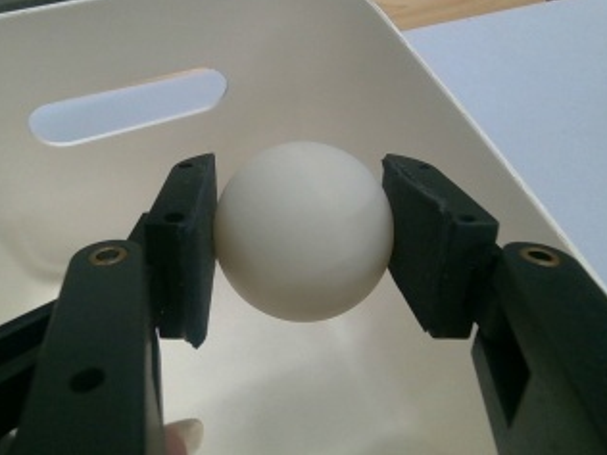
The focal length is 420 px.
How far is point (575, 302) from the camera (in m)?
0.065
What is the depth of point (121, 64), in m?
0.156
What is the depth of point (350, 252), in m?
0.097
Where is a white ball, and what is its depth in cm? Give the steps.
Location: (302, 227)
Edge pixels: (303, 143), (303, 319)
Span in pixels = 319 − 143 = 176 px
Real span ≈ 4.4 cm
Depth = focal length × real span ÷ span in pixels = 420 × 4.4 ÷ 176 = 10.5 cm
